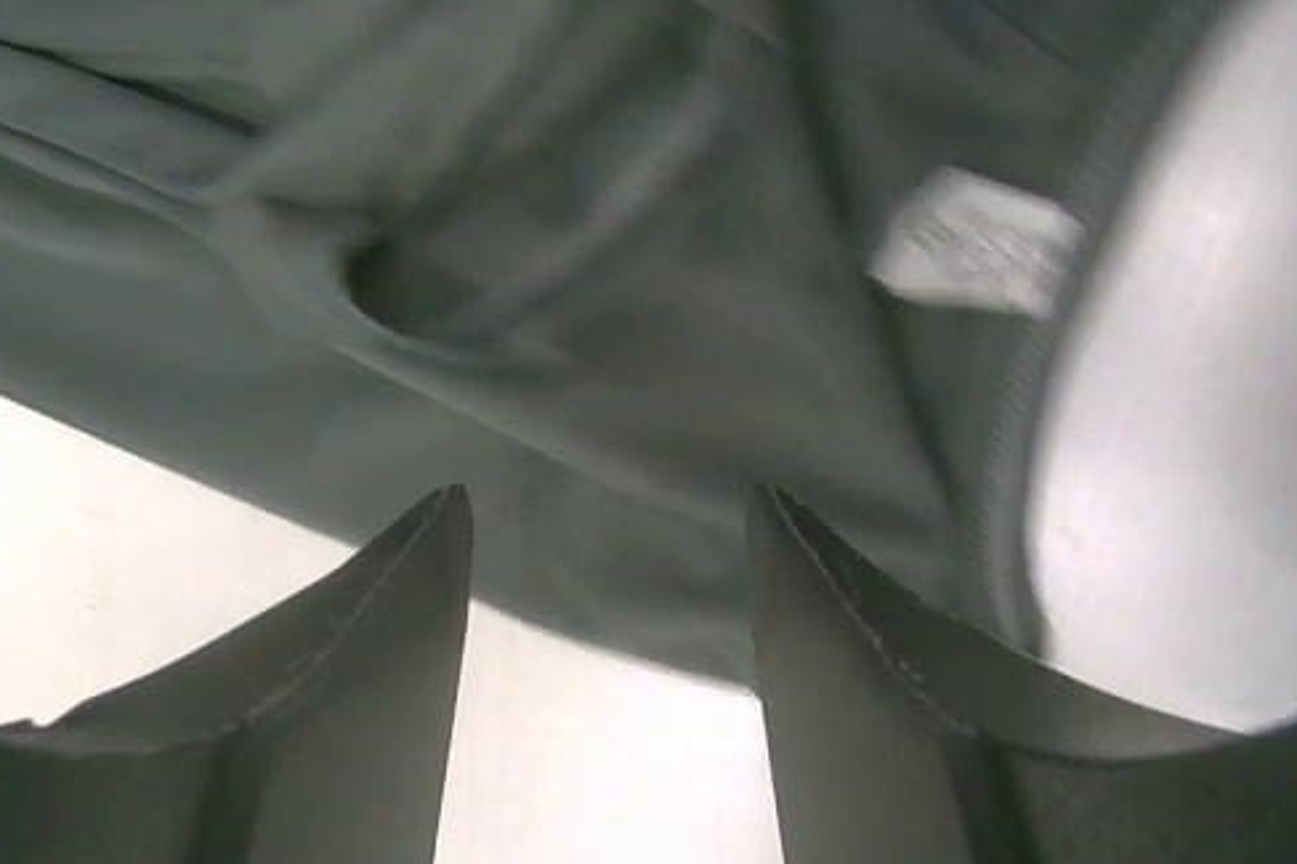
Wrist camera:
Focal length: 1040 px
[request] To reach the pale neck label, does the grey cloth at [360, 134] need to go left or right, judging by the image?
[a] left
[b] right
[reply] [b]
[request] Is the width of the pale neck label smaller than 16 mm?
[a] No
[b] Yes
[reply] [a]
